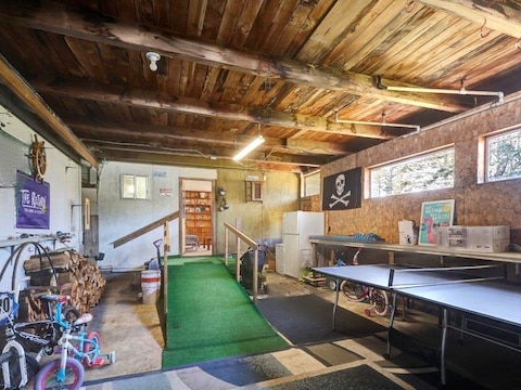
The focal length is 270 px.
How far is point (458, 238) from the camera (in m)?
3.594
